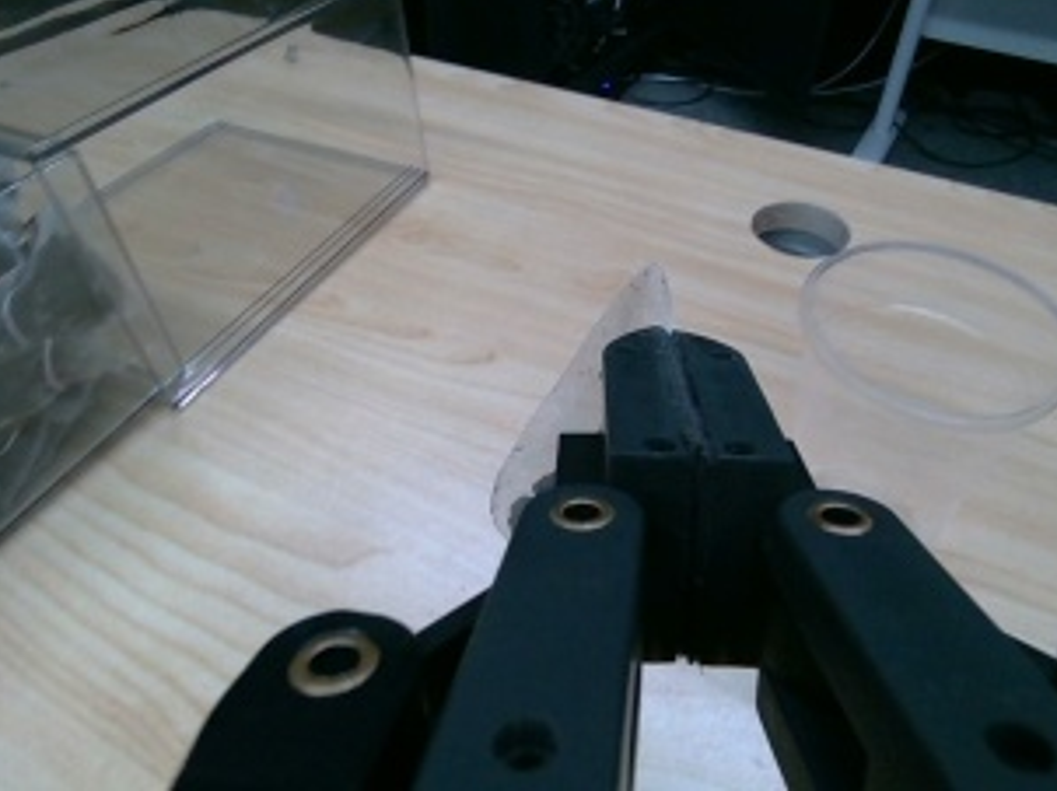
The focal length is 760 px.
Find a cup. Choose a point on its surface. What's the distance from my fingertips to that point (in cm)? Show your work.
Where the fingertips would meet: pixel (664, 415), depth: about 11.2 cm
Cup: pixel (943, 362), depth: about 22.0 cm
Ahead = object depth - fingertip depth = 22.0 - 11.2 = 10.8 cm
Right of the fingertips: about 8.9 cm
Down from the fingertips: about -0.9 cm
Straight-line distance = sqrt(ahead^2 + right^2 + down^2) = sqrt(10.8^2 + 8.9^2 + (-0.9)^2) = 14.0 cm
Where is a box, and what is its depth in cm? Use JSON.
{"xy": [145, 148], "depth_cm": 24.8}
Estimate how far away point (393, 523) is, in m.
0.26
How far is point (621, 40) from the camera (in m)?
1.78
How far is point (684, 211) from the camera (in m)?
0.40
